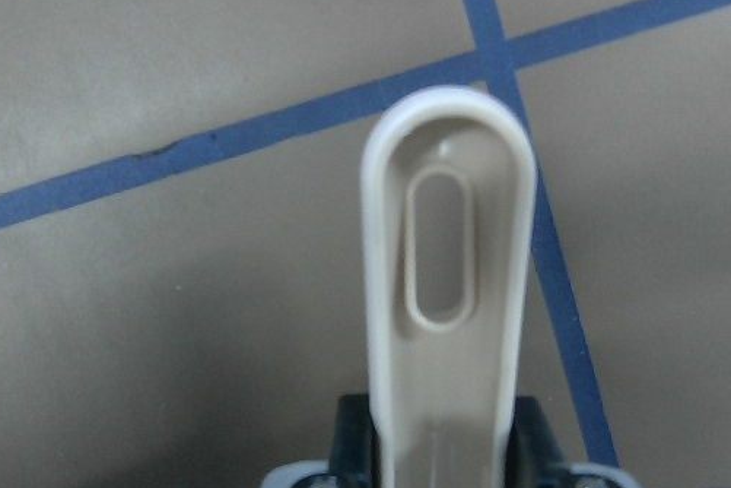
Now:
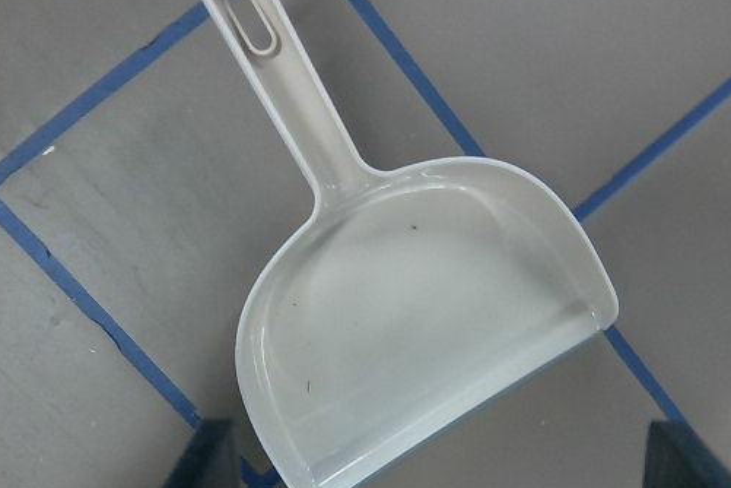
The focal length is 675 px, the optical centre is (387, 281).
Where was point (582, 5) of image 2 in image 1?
out of view
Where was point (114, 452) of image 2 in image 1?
out of view
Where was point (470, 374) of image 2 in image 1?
out of view
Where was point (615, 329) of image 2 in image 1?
out of view
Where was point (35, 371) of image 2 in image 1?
out of view
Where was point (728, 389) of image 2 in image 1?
out of view
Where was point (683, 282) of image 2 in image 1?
out of view
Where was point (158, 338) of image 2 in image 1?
out of view
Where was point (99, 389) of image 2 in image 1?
out of view
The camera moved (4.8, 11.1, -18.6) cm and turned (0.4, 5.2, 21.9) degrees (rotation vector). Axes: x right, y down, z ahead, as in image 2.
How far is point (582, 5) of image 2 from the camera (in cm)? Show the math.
In image 1: out of view, so can't triangulate
Depth ≈ 43.2 cm
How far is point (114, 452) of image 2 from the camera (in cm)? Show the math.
In image 1: out of view, so can't triangulate
Depth ≈ 40.0 cm
